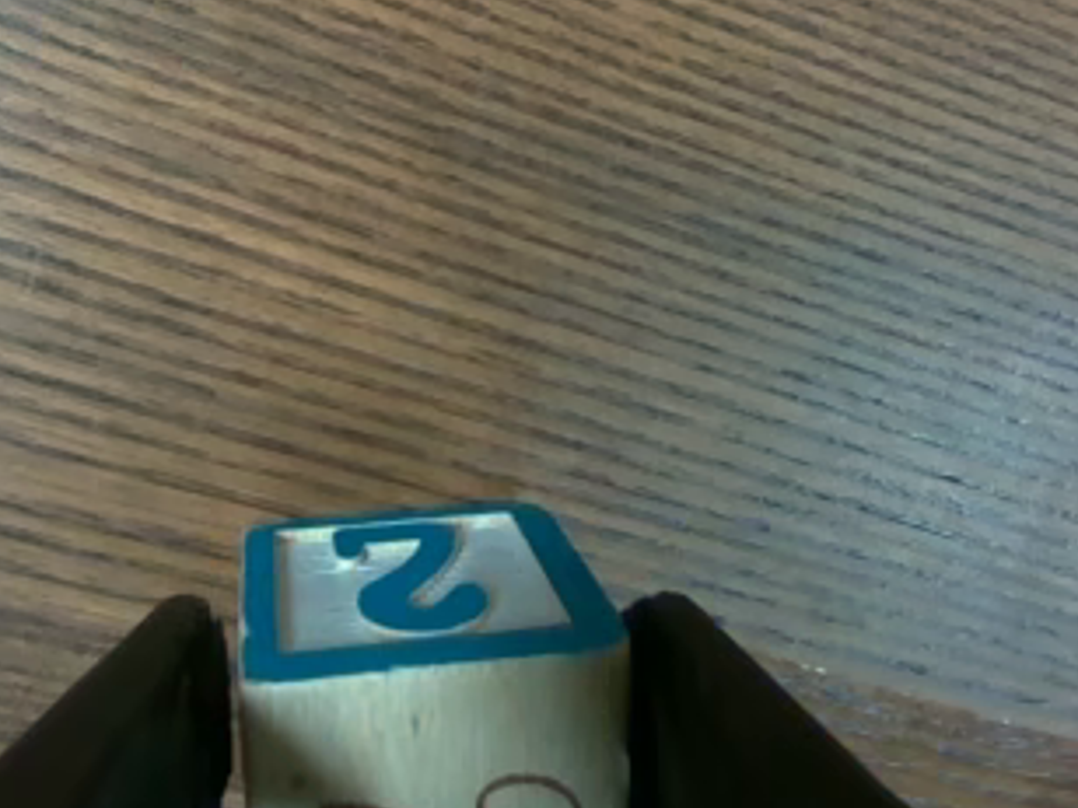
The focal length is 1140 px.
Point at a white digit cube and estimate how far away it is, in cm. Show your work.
Position in the image: (428, 624)
Endpoints: (243, 692), (624, 692)
Size in pixels = 624 - 243 = 381 px
Actual size ≈ 2.7 cm
Distance from the camera = focal length · actual size / size in pixels = 1140 · 2.7 / 381 = 8.1 cm
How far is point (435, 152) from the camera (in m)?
0.107
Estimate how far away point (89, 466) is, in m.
0.107
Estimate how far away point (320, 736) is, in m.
0.080
